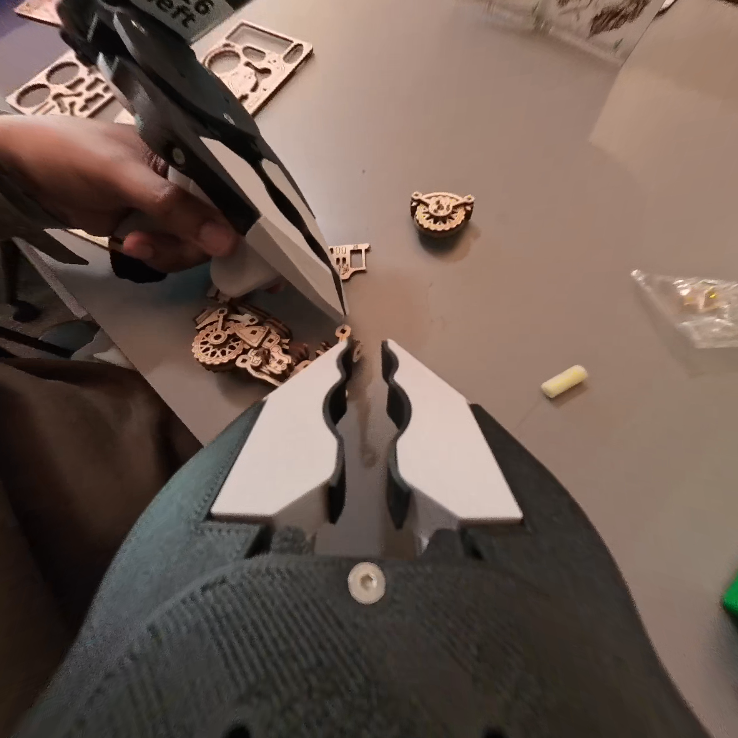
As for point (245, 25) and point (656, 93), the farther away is point (245, 25).
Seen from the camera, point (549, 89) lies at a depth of 10.4in.
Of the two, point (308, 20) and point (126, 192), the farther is point (308, 20).
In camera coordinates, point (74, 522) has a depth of 6.0in.
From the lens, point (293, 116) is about 10.8in away.
